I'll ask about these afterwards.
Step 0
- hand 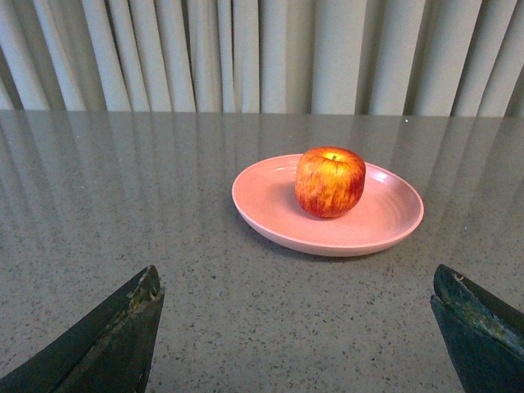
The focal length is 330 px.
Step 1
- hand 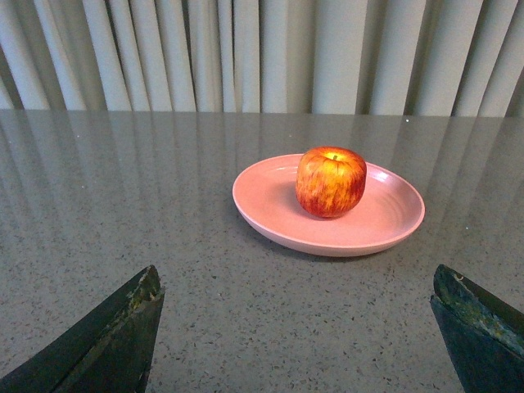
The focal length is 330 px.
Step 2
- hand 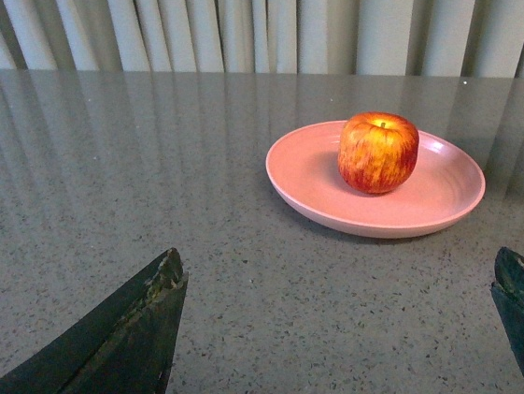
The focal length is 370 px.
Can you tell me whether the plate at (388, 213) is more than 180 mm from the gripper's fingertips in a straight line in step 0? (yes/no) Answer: yes
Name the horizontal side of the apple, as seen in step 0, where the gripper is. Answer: left
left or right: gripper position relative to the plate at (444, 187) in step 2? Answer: left
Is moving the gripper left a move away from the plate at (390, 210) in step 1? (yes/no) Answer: yes
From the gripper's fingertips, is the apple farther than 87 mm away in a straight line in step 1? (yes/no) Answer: yes
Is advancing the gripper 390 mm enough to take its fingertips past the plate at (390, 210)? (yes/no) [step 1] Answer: yes
